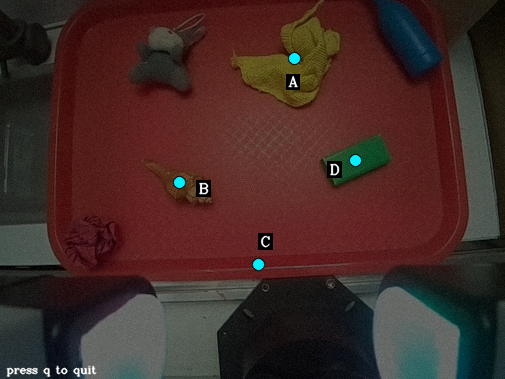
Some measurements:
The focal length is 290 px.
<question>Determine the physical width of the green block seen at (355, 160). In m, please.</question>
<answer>0.030 m</answer>
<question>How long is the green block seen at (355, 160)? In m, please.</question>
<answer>0.066 m</answer>
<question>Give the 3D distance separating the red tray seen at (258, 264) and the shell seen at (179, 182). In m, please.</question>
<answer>0.109 m</answer>
